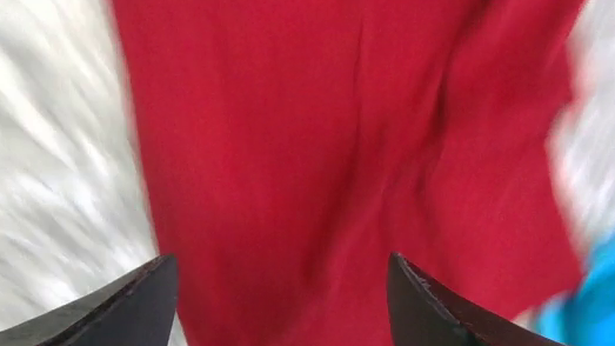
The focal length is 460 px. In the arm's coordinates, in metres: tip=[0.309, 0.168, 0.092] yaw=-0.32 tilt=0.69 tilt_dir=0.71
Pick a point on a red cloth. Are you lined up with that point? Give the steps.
Red cloth: at (351, 92)
Going straight down, the gripper lands at: (222, 202)
Gap right in the image ≈ 0.067 m
Gap up in the image ≈ 0.049 m
Image right, in the arm's axes = (cos(yaw), sin(yaw)) = (cos(-0.32), sin(-0.32)) = (0.949, -0.315)
Image up, in the arm's axes = (-sin(yaw), cos(yaw)) = (0.315, 0.949)
Move = gap right × image right + gap up × image up = 0.067 × (0.949, -0.315) + 0.049 × (0.315, 0.949) = (0.079, 0.025) m
Goal = tip + move = (0.309, 0.168) + (0.079, 0.025) = (0.388, 0.193) m
Length of the move = √(0.079² + 0.025²) = 0.083 m
Lined up (within 0.02 m)? 0.083 ≥ 0.02, so no
